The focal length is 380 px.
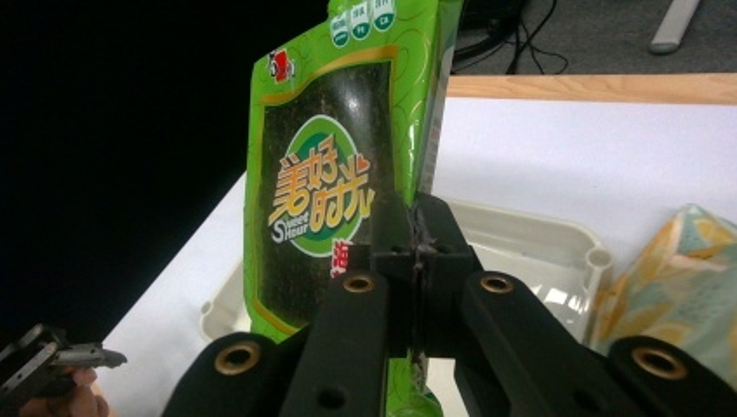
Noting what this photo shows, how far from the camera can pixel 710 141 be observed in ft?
0.974

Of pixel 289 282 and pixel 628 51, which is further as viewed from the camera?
pixel 628 51

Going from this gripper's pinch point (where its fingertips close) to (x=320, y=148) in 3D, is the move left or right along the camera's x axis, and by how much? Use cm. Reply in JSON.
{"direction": "left", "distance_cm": 2.7}

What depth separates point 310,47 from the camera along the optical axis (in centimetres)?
15.4

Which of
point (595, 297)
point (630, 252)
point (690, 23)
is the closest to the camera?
point (595, 297)

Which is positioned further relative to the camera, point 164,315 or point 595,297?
point 164,315

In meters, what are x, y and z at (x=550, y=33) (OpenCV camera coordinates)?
(0.690, -0.660, 1.422)

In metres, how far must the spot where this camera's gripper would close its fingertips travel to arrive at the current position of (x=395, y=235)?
0.028

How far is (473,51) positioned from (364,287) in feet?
5.585

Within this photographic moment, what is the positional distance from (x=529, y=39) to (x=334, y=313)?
1.672 meters

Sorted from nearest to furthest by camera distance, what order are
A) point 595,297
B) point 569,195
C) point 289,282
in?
point 289,282 < point 595,297 < point 569,195

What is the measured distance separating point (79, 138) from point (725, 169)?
29.62 inches

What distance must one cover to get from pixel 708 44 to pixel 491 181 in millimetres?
1203

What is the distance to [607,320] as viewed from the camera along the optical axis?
22.6cm

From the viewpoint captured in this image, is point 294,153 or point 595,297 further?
point 595,297

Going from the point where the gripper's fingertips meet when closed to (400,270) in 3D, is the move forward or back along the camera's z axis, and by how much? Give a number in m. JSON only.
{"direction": "back", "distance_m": 0.035}

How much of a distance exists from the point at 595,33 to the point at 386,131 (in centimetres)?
155.3

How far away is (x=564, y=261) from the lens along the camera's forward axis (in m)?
0.288

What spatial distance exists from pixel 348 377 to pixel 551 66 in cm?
151.0

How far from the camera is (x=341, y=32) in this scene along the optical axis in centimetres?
13.4

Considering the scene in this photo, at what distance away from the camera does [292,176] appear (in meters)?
0.161

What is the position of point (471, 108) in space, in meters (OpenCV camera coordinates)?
(0.120, -0.115, 0.436)

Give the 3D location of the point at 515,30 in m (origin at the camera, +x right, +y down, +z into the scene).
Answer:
(0.602, -0.726, 1.534)

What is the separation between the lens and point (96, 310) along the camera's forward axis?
564 mm

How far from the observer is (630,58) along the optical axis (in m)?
1.182

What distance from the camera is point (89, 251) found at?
56.6 centimetres

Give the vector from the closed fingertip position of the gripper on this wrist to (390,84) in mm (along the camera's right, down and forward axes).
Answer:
(-2, -44, 1)
